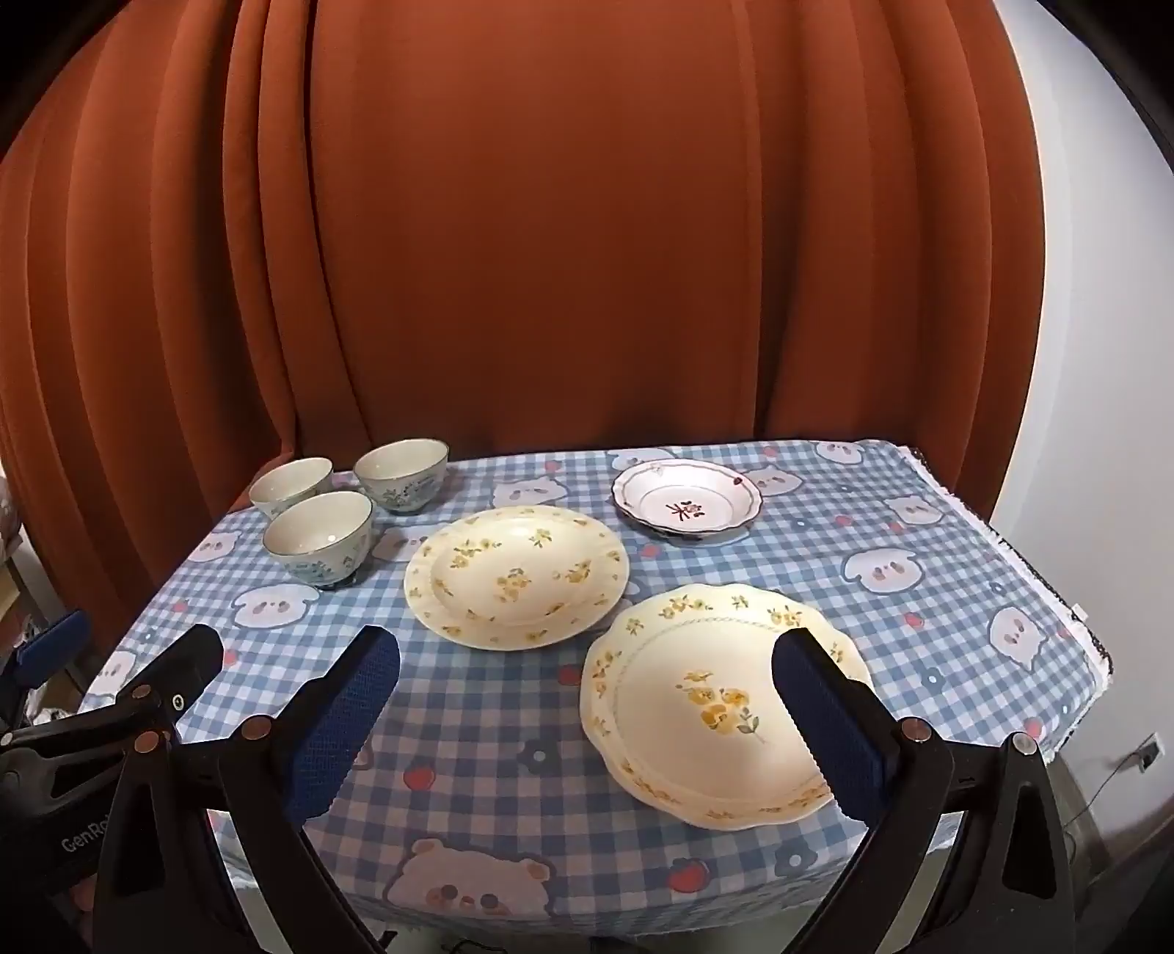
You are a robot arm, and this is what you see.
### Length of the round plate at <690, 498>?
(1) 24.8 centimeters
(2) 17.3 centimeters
2

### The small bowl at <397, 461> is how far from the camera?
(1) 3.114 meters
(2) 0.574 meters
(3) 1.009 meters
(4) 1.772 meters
2

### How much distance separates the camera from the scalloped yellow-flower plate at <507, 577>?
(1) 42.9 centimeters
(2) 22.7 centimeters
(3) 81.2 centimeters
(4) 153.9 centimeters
1

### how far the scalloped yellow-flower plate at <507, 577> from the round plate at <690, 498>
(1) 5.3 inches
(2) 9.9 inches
2

